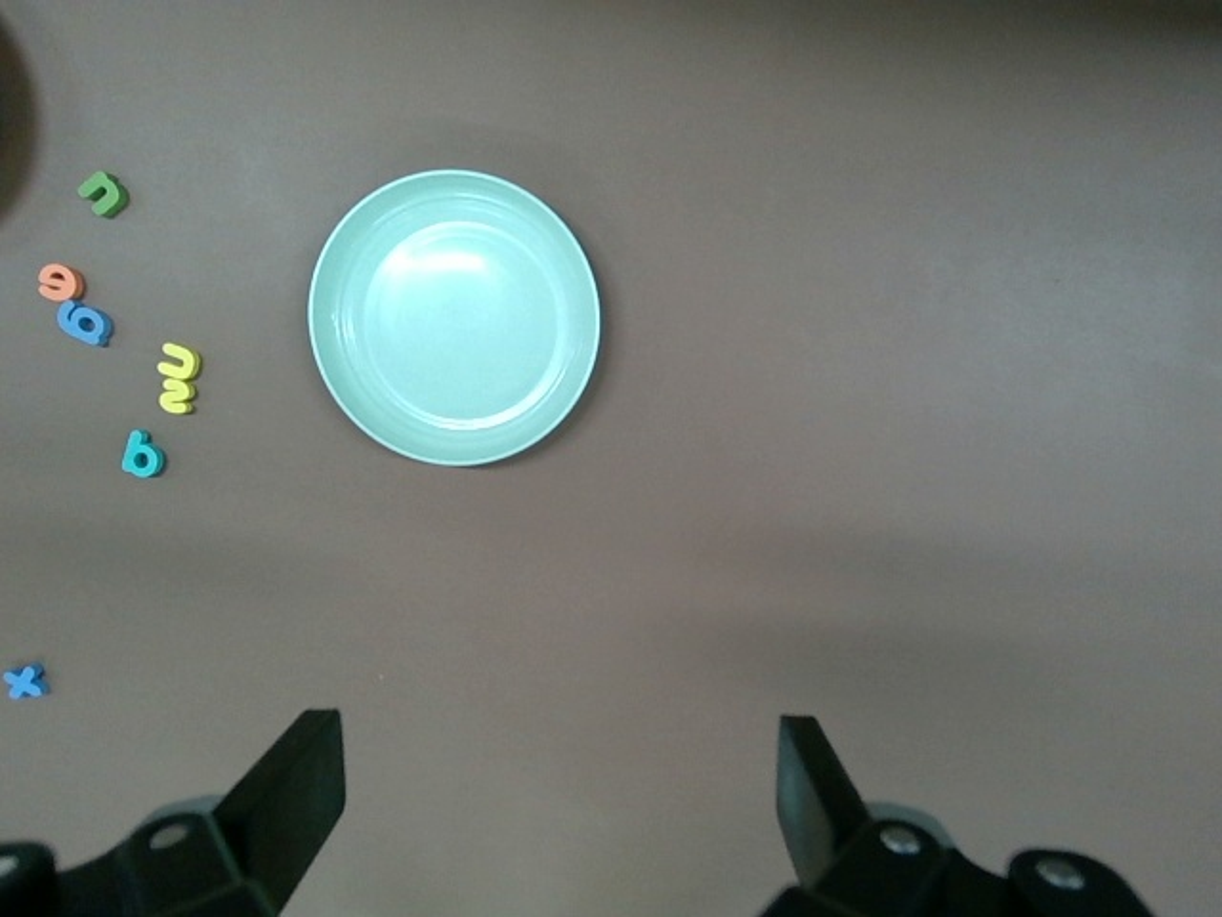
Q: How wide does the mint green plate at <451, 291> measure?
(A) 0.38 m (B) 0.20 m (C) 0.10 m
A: (B)
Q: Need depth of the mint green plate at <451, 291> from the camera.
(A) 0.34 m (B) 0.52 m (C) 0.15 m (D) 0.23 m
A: (B)
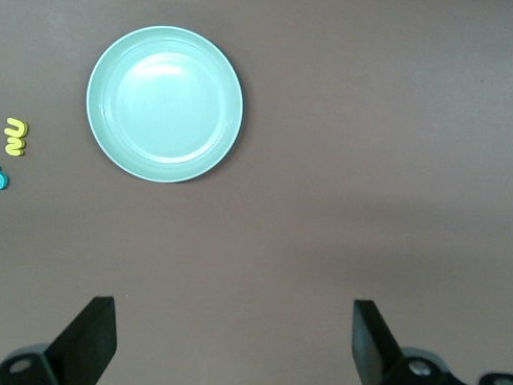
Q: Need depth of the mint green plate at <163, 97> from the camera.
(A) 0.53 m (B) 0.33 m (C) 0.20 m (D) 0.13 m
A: (A)
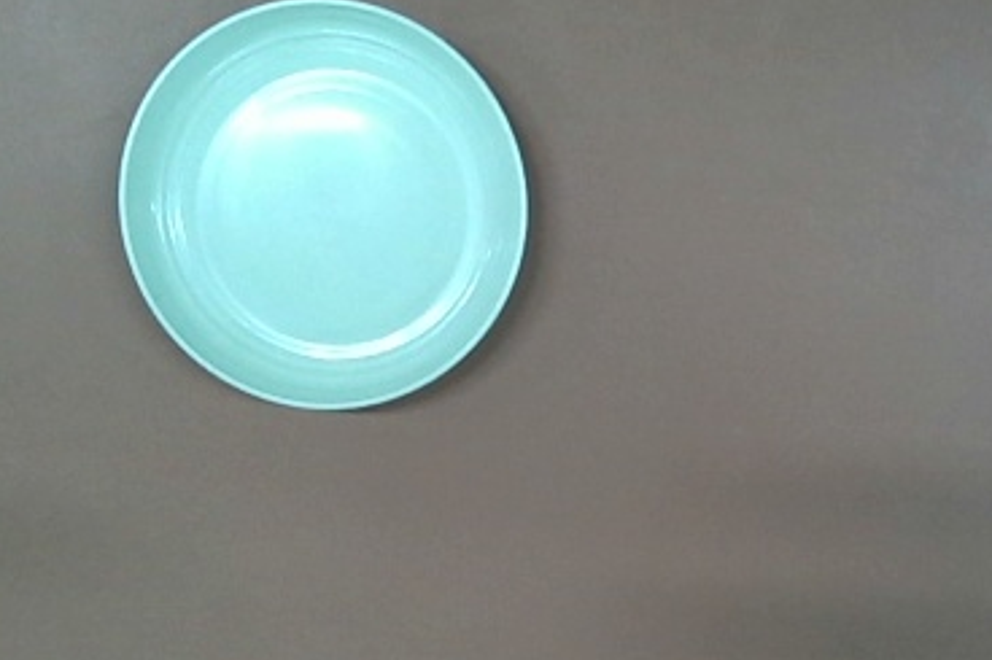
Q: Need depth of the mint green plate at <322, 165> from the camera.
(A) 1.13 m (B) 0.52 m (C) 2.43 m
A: (B)
